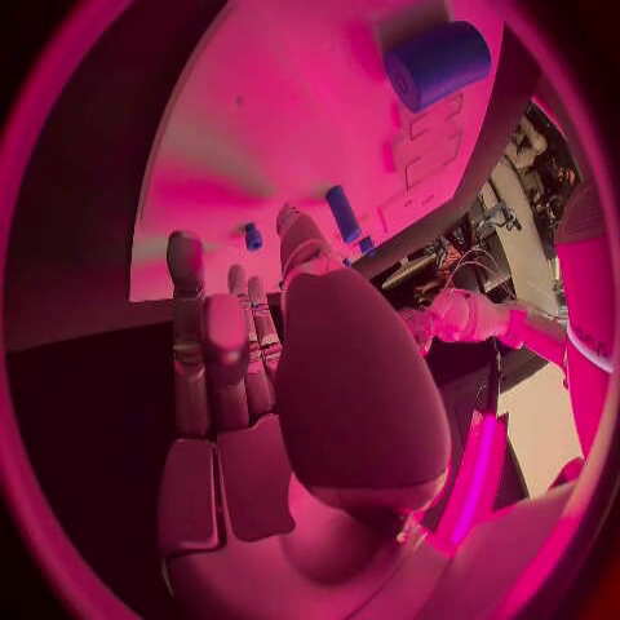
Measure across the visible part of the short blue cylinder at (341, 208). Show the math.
True size ≈ 3.9 cm
Edges: (332, 188), (354, 239)
Size in the image = sqrt((354 - 332)^2 + (239 - 188)^2) = 56 px
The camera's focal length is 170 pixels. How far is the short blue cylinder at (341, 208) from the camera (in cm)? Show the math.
Depth = focal length * true size / size in the image = 170 * 3.9 / 56 = 11.8 cm
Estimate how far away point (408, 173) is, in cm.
12.5
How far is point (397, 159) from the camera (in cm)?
12.3
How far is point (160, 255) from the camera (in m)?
0.11
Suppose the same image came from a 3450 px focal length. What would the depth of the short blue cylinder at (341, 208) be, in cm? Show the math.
Depth = focal length * true size / size in the image = 3450 * 3.9 / 56 = 240.3 cm
